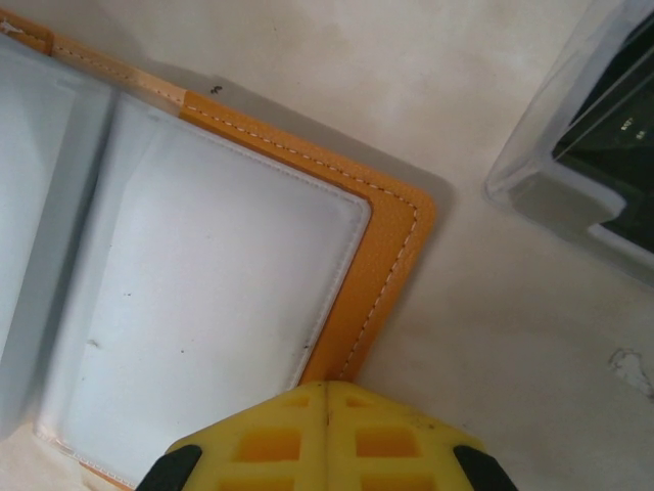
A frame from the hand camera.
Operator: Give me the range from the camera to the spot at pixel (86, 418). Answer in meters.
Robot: About 0.10 meters.
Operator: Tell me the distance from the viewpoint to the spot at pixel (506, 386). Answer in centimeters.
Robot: About 9 centimeters.
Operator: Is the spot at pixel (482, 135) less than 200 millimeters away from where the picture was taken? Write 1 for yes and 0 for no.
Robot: 1
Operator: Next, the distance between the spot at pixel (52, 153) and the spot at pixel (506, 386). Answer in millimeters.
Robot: About 107 millimeters.
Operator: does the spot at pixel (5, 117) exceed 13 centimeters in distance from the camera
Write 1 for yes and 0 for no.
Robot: 0
